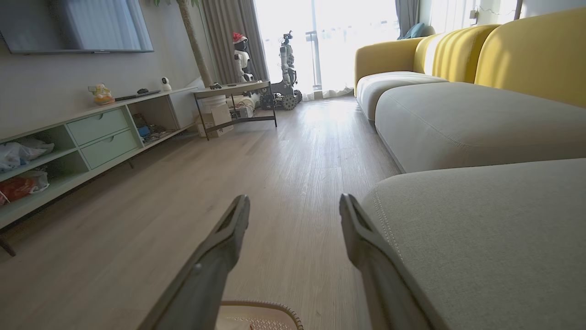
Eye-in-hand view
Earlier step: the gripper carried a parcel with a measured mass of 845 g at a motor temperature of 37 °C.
Checking: how far is the spot at column 46, row 64 from the spot at column 128, row 318 in feet? Format: JSON
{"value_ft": 6.0}
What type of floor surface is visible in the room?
The floor has a light, wood-look plank surface.
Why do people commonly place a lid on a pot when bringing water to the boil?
A lid retains heat and steam, which helps the water to boil more quickly.
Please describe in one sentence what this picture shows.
The picture shows a bright room viewed from between two gripper fingers, with a yellow and grey sofa on the right, a low cabinet and a wall-mounted screen on the left, and robot-like machines near a curtained window.
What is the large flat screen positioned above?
The large flat screen is positioned above the long, low cabinet.
Straight-line distance, the pale green cabinet at column 92, row 138 to the spot at column 130, row 270 in feet? Format: JSON
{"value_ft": 3.5}
Do you think the pale green cabinet at column 92, row 138 or the spot at column 130, row 270 is closer to the camera? Format: JSON
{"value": "spot at column 130, row 270"}
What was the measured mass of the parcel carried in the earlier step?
The measured mass of the parcel was 845 g.
